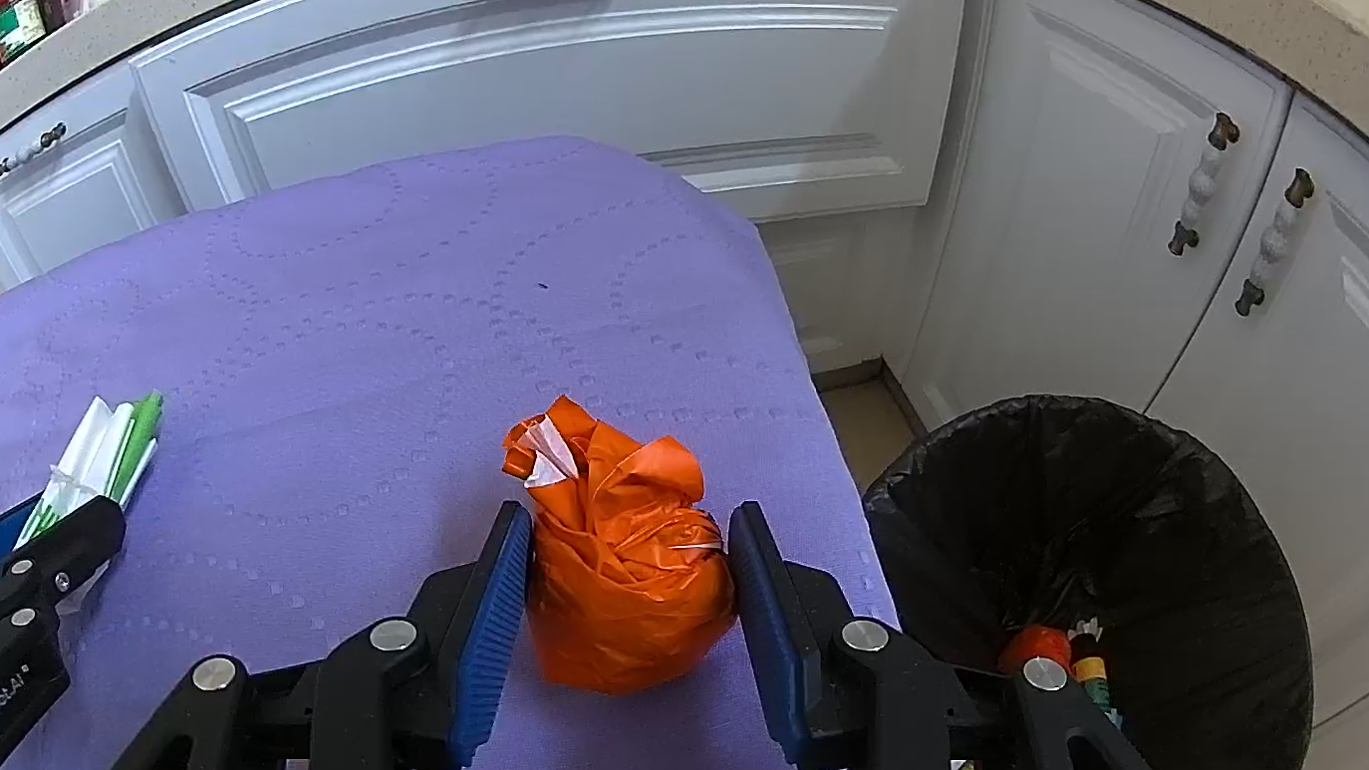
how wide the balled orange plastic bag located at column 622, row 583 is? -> Approximately 3.4 centimeters.
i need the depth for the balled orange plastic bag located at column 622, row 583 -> I'd say 10.1 centimeters.
